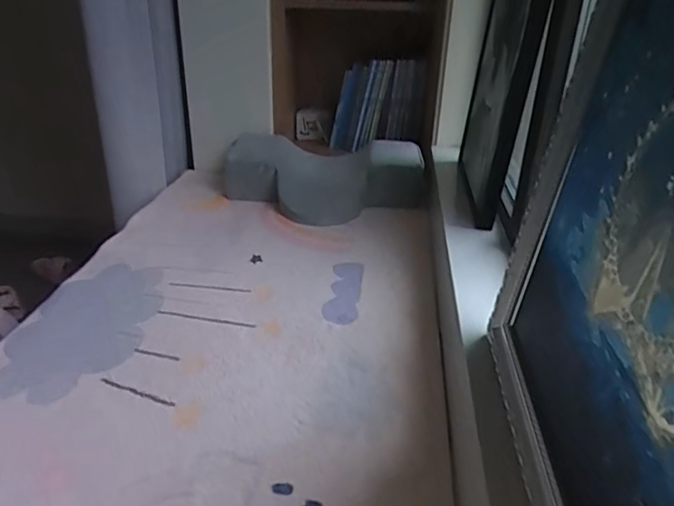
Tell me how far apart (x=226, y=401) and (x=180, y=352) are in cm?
15.2

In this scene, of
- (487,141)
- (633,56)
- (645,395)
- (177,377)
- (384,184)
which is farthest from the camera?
(384,184)

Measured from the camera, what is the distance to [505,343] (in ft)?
2.130

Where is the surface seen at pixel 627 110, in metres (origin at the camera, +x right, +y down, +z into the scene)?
(0.237, -0.116, 0.443)

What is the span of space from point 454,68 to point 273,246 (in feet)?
2.267

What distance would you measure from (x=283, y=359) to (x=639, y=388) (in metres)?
0.580

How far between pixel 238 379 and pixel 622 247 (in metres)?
0.566

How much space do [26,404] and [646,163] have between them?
80.5 centimetres

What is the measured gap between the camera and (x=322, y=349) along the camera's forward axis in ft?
2.924

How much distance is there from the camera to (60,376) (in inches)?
31.71

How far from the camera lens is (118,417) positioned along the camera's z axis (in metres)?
0.749

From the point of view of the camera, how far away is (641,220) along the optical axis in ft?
1.290

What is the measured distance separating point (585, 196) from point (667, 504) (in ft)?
0.901

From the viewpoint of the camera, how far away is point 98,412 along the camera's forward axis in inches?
29.64

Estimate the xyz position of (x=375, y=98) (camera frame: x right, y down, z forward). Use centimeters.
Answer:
(11.9, -47.2, 165.7)

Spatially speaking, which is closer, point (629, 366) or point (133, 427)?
point (629, 366)

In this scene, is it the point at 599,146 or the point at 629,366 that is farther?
the point at 599,146

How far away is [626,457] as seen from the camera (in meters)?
0.362

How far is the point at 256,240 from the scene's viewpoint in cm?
122.0

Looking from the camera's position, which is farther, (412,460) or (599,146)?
(412,460)

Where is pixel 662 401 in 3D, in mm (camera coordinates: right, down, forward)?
(199, 91, 332)

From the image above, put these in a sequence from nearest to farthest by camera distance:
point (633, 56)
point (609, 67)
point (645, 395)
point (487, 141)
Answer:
point (645, 395) < point (633, 56) < point (609, 67) < point (487, 141)

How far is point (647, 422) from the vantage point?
0.345 meters
